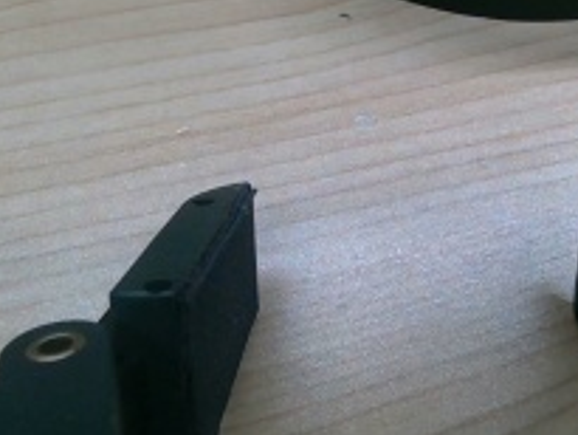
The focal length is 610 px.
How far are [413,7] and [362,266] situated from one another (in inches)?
2.64

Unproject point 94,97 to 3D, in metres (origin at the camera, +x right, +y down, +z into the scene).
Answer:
(-0.041, -0.026, 0.134)

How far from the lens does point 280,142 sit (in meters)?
0.124

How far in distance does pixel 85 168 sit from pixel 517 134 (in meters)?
0.087

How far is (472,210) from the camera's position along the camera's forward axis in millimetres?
113

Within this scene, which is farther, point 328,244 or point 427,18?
point 427,18

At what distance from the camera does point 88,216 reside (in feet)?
0.393

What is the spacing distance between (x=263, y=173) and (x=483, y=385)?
5.6cm

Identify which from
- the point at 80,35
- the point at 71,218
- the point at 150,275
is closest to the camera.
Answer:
the point at 150,275

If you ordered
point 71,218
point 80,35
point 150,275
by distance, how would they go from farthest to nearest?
point 80,35
point 71,218
point 150,275

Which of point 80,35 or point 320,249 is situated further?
point 80,35

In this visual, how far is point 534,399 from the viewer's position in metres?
0.095

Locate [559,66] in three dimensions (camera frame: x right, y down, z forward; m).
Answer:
(0.060, -0.033, 0.127)

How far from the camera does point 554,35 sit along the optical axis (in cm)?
13.2

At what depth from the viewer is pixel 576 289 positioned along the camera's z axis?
10.1 cm

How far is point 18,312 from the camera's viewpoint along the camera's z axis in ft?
0.366

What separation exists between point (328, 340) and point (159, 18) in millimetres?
86

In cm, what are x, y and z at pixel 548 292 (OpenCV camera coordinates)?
(4.6, 1.3, 10.4)

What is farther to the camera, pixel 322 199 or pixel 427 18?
pixel 427 18

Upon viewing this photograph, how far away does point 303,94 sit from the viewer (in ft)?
0.424

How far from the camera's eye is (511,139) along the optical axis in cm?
11.9

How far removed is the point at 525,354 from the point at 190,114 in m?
0.080

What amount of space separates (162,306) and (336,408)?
4.4 centimetres
